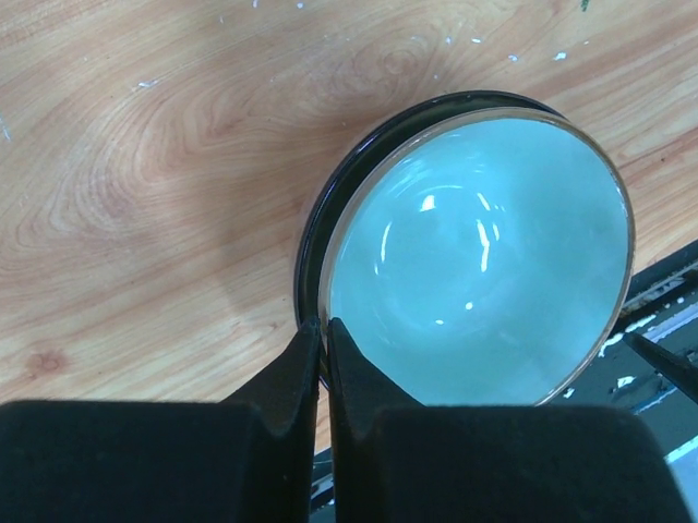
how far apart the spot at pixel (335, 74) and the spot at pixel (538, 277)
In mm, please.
Roughly 120 mm
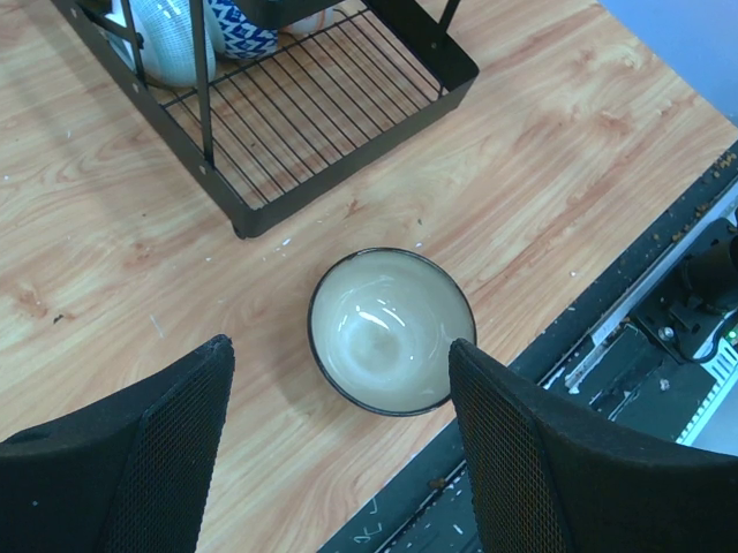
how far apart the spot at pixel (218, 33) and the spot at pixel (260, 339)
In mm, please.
Roughly 272 mm
